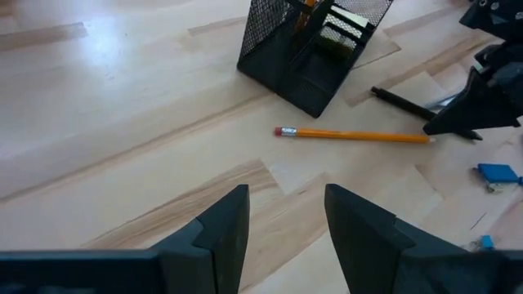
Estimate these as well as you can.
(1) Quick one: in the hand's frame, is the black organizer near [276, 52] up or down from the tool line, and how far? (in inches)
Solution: up 2.2in
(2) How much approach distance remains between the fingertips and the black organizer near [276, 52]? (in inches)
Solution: around 6.8in
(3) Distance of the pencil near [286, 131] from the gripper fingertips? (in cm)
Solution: around 15.4cm
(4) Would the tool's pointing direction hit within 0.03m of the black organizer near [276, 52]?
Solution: no
